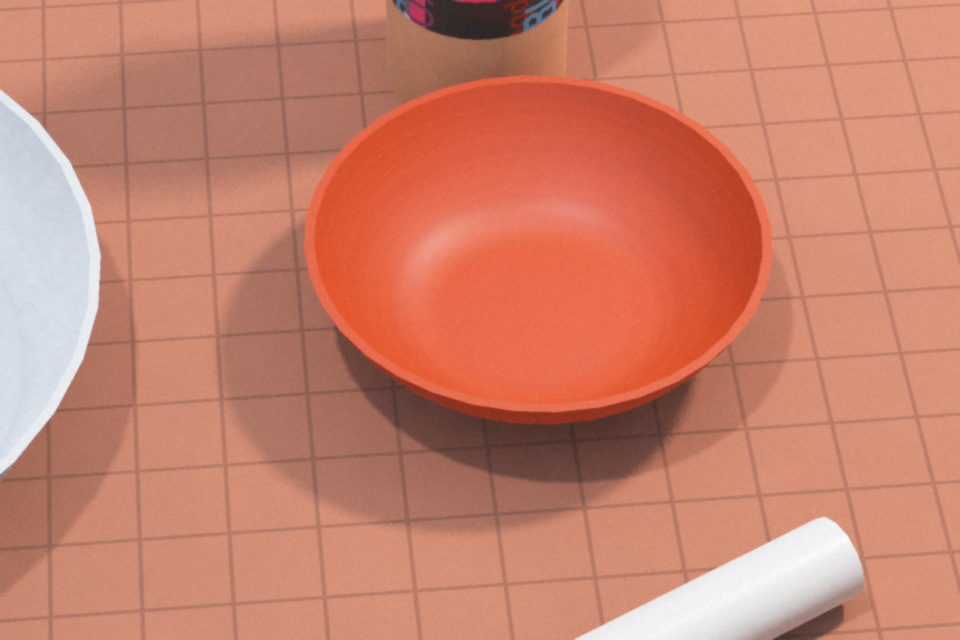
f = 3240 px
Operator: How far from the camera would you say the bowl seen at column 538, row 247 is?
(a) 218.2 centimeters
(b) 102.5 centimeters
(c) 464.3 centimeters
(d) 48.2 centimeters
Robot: b
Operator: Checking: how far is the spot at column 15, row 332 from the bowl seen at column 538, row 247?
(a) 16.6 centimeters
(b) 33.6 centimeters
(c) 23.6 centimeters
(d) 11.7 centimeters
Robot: a
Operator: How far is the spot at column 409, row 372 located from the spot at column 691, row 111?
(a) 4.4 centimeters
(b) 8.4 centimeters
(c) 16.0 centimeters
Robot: c
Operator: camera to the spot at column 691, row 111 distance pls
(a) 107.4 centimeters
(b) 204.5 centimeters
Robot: a
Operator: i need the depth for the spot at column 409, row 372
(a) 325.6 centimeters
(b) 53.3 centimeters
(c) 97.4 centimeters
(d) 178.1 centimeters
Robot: c
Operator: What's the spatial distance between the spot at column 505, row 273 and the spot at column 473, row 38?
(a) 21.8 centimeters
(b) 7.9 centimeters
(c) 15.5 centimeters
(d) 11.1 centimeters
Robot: b
